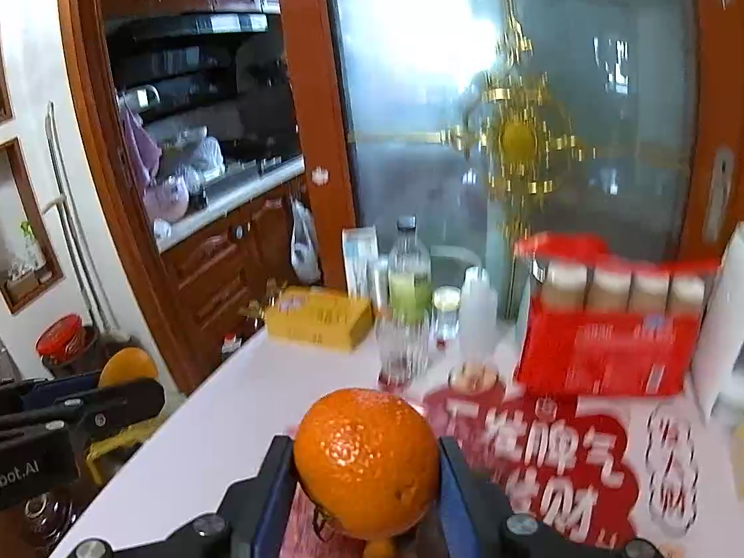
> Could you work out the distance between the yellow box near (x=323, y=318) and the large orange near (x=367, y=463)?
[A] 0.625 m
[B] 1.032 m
A
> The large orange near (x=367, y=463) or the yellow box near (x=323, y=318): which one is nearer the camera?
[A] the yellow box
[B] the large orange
B
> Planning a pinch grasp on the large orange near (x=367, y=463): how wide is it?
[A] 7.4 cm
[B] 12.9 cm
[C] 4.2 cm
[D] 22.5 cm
C
